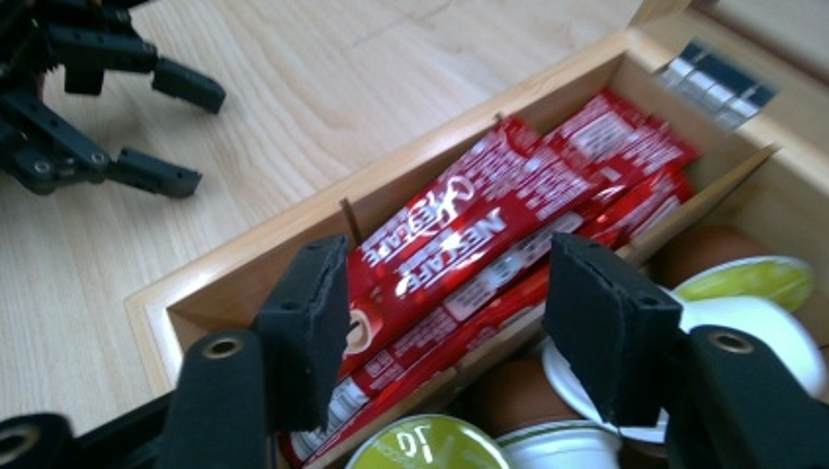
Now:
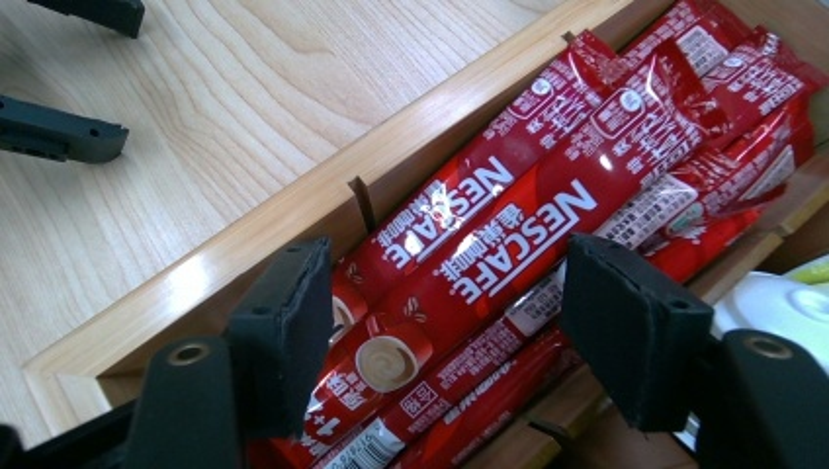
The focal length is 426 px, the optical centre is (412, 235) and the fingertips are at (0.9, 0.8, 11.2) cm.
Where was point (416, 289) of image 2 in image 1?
[379, 281]
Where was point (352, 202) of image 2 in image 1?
[341, 215]
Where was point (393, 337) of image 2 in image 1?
[360, 311]
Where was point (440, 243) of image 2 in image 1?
[400, 250]
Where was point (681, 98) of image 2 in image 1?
[574, 159]
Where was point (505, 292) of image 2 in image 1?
[436, 286]
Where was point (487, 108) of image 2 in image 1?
[440, 160]
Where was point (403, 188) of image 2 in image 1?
[381, 212]
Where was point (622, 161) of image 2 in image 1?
[525, 200]
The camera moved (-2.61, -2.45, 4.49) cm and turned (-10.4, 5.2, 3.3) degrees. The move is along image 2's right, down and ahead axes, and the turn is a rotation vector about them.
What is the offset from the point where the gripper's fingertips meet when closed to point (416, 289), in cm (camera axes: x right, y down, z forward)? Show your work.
In image 1: (379, 281)
Lens distortion: small
With the camera's turn undone = (379, 281) rotated by (10.4, -5.2, -3.3) degrees = (340, 206)
Parallax in y = 206 - 289 = -83 px
Pixels from centre = 206 - 235 = -29 px
Depth = (focal length · move down - pixels from centre · move ahead) / parallax = (426 · (-2.45) - (-29) · 4.49) / (-83) = (-1043.7 - (-130.21)) / (-83) = -913.49 / (-83) = 11.0 cm
Right of the camera = (x - centre x) · depth / focal length = (416 - 412) · 11.0 / 426 = 0.1 cm
Down from the camera = (y - centre y) · depth / focal length = (289 - 235) · 11.0 / 426 = 1.4 cm
Offset = (right, down, depth) - fingertips = (0.1, 1.4, 11.0) - (0.9, 0.8, 11.2) = (-0.8, 0.6, -0.2) cm
If I closed now, would that point be between the fingertips? yes
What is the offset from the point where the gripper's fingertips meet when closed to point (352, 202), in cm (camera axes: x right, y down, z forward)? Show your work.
In image 1: (341, 215)
Lens distortion: small
With the camera's turn undone = (341, 215) rotated by (10.4, -5.2, -3.3) degrees = (295, 140)
Parallax in y = 140 - 202 = -62 px
Pixels from centre = 140 - 235 = -95 px
Depth = (focal length · move down - pixels from centre · move ahead) / parallax = (426 · (-2.45) - (-95) · 4.49) / (-62) = (-1043.7 - (-426.55)) / (-62) = -617.15 / (-62) = 10.0 cm
Right of the camera = (x - centre x) · depth / focal length = (352 - 412) · 10.0 / 426 = -1.4 cm
Down from the camera = (y - centre y) · depth / focal length = (202 - 235) · 10.0 / 426 = -0.8 cm
Offset = (right, down, depth) - fingertips = (-1.4, -0.8, 10.0) - (0.9, 0.8, 11.2) = (-2.3, -1.6, -1.2) cm
If I closed now, would that point be between the fingertips? no
